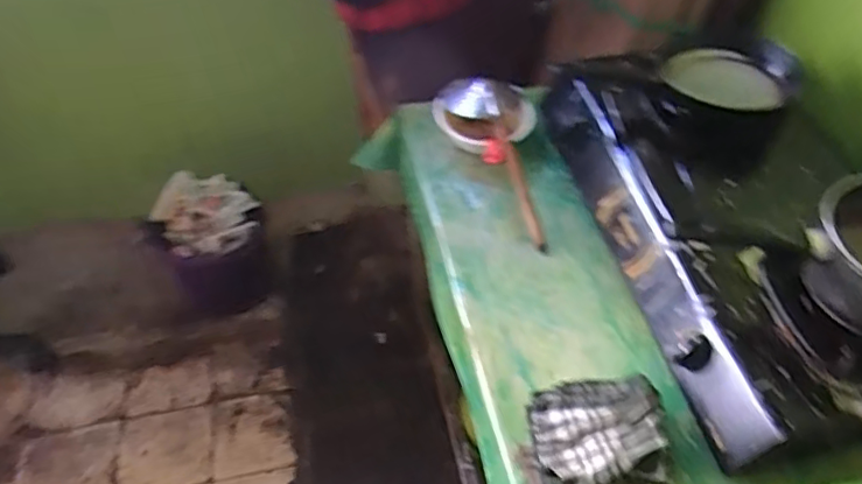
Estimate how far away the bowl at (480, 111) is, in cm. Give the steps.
Edges: (432, 115), (537, 115)
True span ≈ 17.5 cm
Apparent span = 537 - 432 = 105 px
Focal length ≈ 660 px
Distance from the camera = focal length · true span / apparent span = 660 · 17.5 / 105 = 110.0 cm
